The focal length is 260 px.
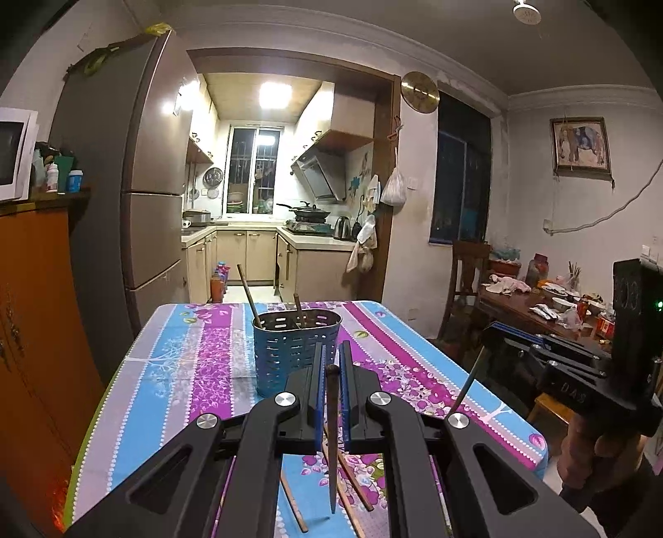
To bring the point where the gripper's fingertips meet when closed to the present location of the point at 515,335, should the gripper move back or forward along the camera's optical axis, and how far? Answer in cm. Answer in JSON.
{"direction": "forward", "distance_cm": 2.5}

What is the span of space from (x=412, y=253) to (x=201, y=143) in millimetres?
2289

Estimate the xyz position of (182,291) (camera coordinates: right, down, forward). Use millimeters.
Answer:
(-842, 52, 1277)

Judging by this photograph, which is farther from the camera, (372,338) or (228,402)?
(372,338)

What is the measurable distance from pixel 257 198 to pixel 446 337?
10.253ft

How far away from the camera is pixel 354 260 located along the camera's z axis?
72.61 inches

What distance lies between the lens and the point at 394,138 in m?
1.52

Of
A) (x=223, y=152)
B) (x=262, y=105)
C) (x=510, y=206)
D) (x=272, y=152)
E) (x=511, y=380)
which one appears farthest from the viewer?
(x=272, y=152)

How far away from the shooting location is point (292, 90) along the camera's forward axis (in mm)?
2110

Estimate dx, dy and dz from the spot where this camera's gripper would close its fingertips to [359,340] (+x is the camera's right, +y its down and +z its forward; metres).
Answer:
(0.075, 0.120, 0.524)

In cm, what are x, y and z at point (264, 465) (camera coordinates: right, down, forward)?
(-1.6, 4.6, 5.0)

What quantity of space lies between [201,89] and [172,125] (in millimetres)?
1510

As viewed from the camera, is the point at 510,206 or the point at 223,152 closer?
the point at 510,206

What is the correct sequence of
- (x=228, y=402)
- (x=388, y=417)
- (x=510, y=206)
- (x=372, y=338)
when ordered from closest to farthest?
1. (x=388, y=417)
2. (x=228, y=402)
3. (x=372, y=338)
4. (x=510, y=206)

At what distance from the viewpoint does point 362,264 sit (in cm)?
179.3

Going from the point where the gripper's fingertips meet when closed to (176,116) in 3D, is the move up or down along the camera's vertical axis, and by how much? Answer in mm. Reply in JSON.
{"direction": "up", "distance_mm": 802}

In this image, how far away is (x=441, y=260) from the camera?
192.9 cm

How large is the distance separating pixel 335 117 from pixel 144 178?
57.15 inches

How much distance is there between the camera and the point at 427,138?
1.59 meters

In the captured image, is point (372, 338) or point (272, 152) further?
point (272, 152)

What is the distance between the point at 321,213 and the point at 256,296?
1.29m

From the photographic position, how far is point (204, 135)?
86.63 inches

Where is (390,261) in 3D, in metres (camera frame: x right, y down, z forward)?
(0.417, -0.145, 1.756)

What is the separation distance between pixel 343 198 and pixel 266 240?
1.24m

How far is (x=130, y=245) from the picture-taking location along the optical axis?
0.69 meters

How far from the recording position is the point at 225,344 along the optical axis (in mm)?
563

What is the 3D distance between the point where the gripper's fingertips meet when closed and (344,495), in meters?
0.26
